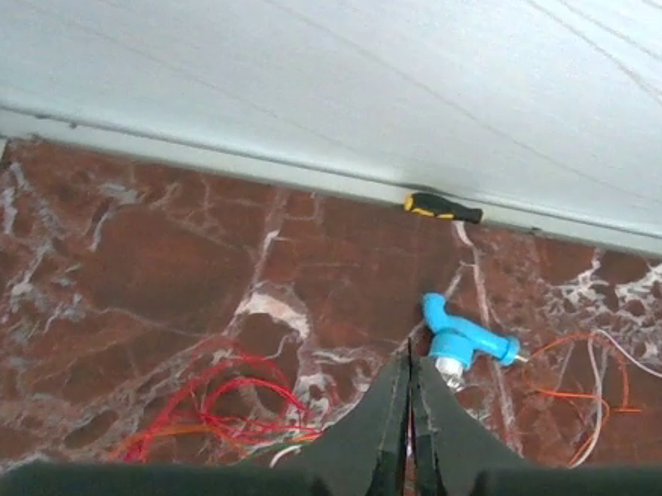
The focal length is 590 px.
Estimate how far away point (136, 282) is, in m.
0.48
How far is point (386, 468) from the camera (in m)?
0.08
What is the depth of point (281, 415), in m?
0.48
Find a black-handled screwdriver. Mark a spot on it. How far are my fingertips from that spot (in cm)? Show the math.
Where the fingertips would meet: at (386, 362), depth: about 15.0 cm
Black-handled screwdriver: at (428, 204), depth: about 58.8 cm
Forward = object depth - fingertip depth = 58.8 - 15.0 = 43.8 cm
Right of the fingertips: about 2.3 cm
Down from the fingertips: about -10.3 cm
Straight-line distance = sqrt(forward^2 + right^2 + down^2) = sqrt(43.8^2 + 2.3^2 + (-10.3)^2) = 45.1 cm
